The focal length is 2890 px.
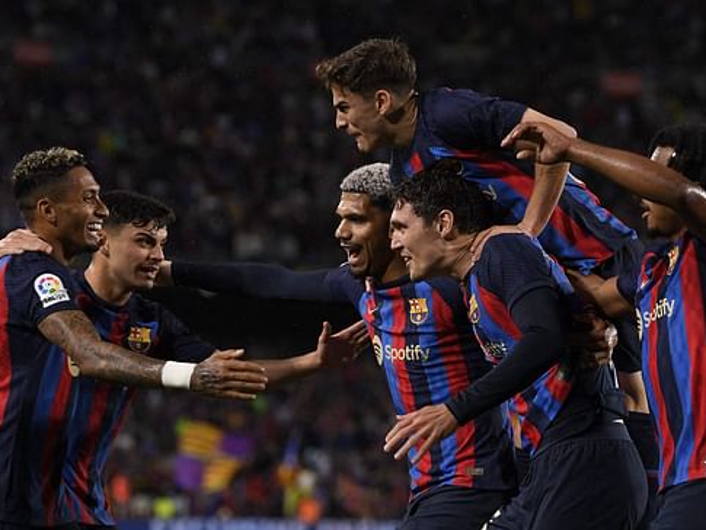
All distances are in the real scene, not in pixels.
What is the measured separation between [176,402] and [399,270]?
40457 millimetres

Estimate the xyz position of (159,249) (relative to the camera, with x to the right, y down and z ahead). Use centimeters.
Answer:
(-85, -7, 1271)

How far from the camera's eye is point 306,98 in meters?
62.8

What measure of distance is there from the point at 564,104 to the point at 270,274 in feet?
167

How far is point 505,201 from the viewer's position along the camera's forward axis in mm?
12885

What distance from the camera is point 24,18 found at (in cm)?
6222

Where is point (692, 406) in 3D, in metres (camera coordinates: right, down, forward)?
(1.17, 0.49, 9.92)

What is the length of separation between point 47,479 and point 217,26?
53.4 meters

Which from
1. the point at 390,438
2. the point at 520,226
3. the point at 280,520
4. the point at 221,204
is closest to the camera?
the point at 390,438

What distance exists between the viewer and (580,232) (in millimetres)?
12946

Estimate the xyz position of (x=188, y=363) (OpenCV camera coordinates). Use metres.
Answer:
(-0.68, 0.41, 12.04)

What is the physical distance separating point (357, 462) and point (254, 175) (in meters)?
11.2

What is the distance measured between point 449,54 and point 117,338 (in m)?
53.9

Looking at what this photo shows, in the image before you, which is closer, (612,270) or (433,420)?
(433,420)

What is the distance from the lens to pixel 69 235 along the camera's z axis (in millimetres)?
12656

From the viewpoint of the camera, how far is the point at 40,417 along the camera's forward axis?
39.4 feet

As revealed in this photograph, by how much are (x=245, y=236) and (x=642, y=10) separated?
56.8ft

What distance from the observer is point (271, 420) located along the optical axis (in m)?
52.7

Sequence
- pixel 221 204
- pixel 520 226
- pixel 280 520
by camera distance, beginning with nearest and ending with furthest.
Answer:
pixel 520 226 → pixel 280 520 → pixel 221 204

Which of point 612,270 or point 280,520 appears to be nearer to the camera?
point 612,270

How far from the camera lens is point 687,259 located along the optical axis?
1017 cm

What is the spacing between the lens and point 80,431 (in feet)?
40.5

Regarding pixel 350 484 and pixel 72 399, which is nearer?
pixel 72 399
